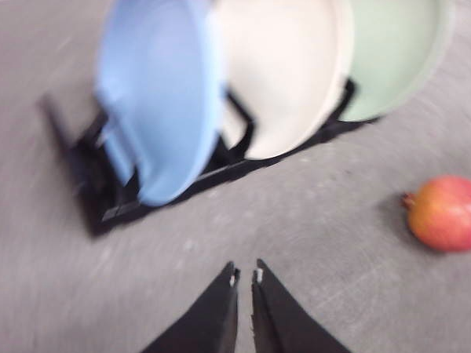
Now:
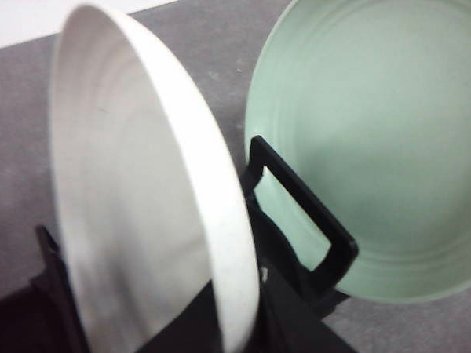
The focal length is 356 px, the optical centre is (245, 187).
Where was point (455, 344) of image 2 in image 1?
[396, 154]
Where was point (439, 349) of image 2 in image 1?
[388, 155]
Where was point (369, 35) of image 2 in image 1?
out of view
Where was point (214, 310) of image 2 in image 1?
on the gripper
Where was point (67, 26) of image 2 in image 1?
out of view
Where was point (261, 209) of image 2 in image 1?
hidden
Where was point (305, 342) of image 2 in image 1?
on the gripper
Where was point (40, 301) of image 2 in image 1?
hidden
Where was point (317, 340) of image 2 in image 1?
on the gripper
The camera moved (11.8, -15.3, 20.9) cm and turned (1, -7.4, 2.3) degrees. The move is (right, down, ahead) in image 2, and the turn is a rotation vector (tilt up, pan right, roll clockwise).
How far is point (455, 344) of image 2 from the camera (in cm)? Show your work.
Same point in image 1: (396, 154)
Lens distortion: small
With the camera's turn undone = (396, 154) rotated by (-1, 7.4, -2.3) degrees = (452, 151)
Disparity in y = 151 − 344 = -193 px
Pixels from centre = 151 − 187 = -36 px
Depth = (focal length × move down − pixels from centre × move ahead) / disparity = (356 × (-15.3) − (-36) × 20.9) / (-193) = (-5446.8 − (-752.4)) / (-193) = -4694.4 / (-193) = 24.3 cm
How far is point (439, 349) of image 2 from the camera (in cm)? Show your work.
Same point in image 1: (388, 155)
Lens distortion: small
With the camera's turn undone = (388, 155) rotated by (-1, 7.4, -2.3) degrees = (443, 152)
Disparity in y = 152 − 349 = -197 px
Pixels from centre = 152 − 187 = -35 px
Depth = (focal length × move down − pixels from centre × move ahead) / disparity = (356 × (-15.3) − (-35) × 20.9) / (-197) = (-5446.8 − (-731.5)) / (-197) = -4715.3 / (-197) = 23.9 cm
